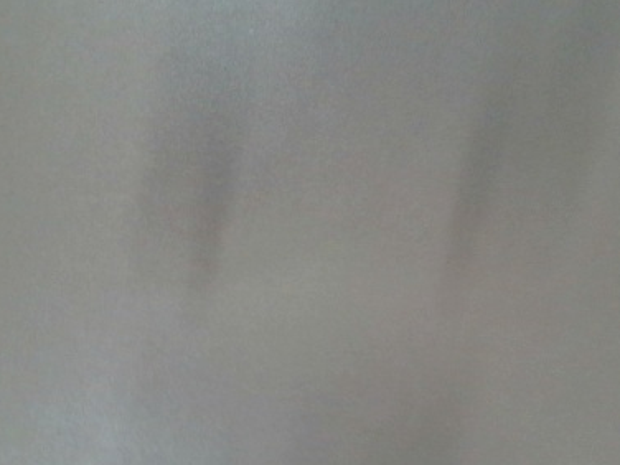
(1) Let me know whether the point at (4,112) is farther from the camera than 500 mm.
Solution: no
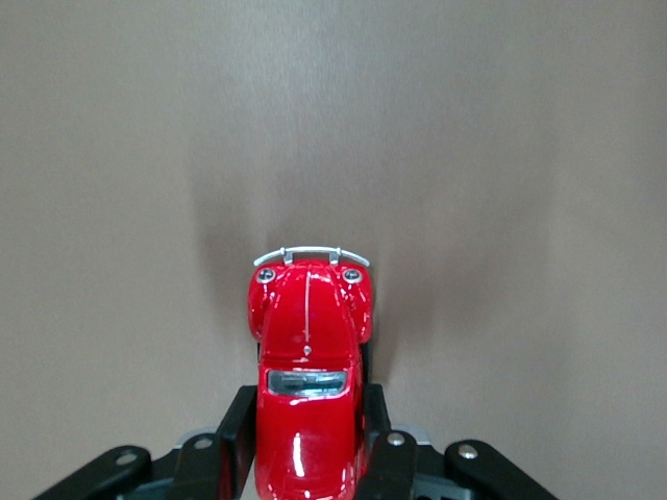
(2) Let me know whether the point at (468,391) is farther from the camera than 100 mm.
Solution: yes
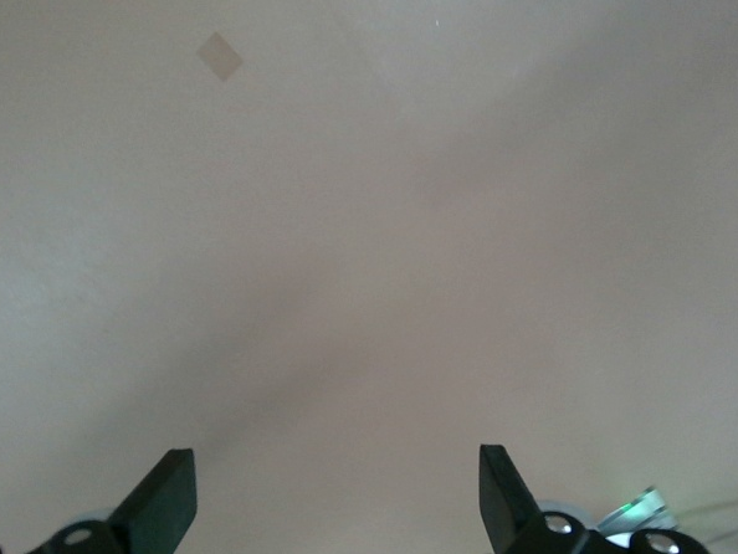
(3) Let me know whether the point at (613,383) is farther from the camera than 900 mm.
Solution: no
